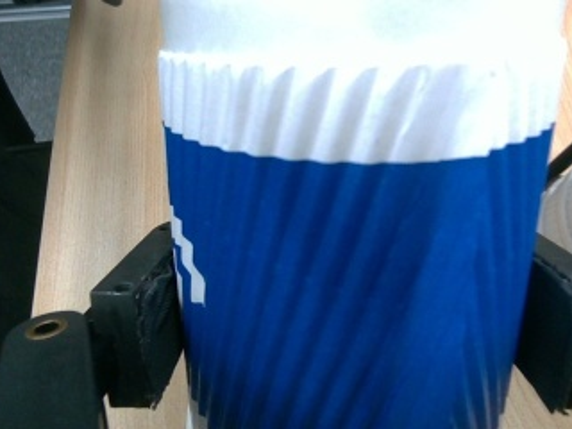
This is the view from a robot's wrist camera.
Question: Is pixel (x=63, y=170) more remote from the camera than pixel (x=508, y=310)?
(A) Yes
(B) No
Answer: A

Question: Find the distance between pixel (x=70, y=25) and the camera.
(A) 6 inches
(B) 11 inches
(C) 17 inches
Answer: B

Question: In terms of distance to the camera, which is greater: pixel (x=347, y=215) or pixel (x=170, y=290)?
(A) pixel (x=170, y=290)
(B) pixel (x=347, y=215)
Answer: A

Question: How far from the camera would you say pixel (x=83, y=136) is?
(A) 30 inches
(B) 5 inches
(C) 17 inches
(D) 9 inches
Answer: D

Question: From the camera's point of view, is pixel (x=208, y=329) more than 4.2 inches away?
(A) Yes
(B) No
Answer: B

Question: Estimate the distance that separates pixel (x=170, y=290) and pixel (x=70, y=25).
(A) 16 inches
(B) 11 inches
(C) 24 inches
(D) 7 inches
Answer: B

